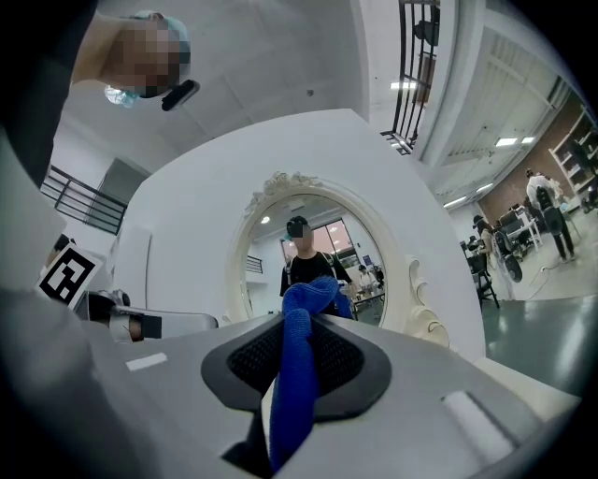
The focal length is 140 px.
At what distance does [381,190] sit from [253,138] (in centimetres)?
80.0

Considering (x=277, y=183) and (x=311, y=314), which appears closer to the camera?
(x=311, y=314)

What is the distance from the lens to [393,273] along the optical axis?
32.2cm

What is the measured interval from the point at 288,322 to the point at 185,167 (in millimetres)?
1495

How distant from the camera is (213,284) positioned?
19.58 inches

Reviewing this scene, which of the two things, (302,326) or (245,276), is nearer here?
(302,326)

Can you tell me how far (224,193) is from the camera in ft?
2.08

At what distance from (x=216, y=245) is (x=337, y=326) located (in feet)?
1.95

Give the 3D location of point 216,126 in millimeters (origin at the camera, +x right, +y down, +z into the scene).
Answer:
(-2366, -3339, 3052)

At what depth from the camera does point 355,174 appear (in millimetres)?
463

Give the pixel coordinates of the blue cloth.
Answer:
[297,374]

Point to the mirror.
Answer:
(307, 238)

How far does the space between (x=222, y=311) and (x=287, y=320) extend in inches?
19.16

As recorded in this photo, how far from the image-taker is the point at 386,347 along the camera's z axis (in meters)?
0.05

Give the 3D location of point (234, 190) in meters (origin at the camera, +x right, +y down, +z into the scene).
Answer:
(-0.306, -0.249, 0.617)

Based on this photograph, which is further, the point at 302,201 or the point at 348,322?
the point at 302,201

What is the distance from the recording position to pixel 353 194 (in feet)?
1.32

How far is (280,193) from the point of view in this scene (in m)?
0.49

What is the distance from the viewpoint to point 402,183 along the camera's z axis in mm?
408
